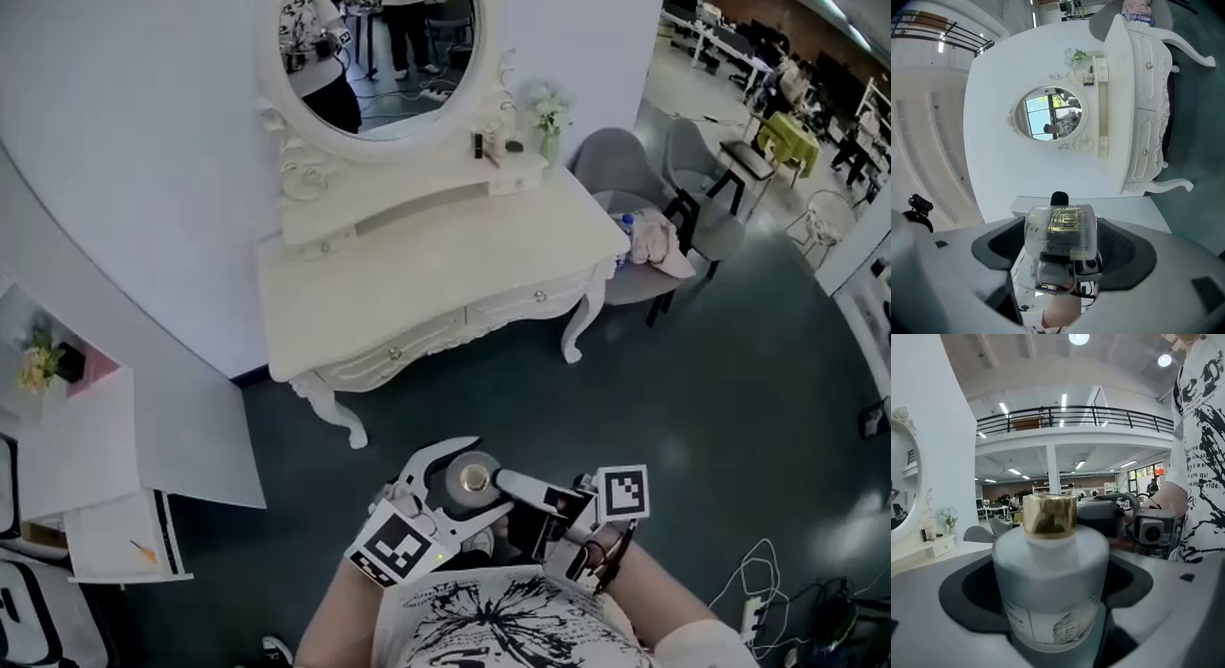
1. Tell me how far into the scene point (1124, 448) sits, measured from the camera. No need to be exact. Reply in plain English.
The range from the camera to point (1124, 448) is 11 ft.
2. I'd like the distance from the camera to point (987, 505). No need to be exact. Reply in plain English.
Point (987, 505) is at a depth of 18 ft.
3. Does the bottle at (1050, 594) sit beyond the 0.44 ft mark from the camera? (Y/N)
N
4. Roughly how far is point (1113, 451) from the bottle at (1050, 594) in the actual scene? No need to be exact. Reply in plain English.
Point (1113, 451) and the bottle at (1050, 594) are 14 ft apart.
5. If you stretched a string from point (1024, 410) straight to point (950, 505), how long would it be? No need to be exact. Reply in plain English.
The direct distance between point (1024, 410) and point (950, 505) works out to 12 ft.
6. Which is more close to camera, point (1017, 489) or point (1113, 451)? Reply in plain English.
For point (1017, 489) versus point (1113, 451), closer to the camera is point (1113, 451).
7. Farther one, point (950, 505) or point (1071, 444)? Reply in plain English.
Between point (950, 505) and point (1071, 444), the more distant from the lens is point (1071, 444).
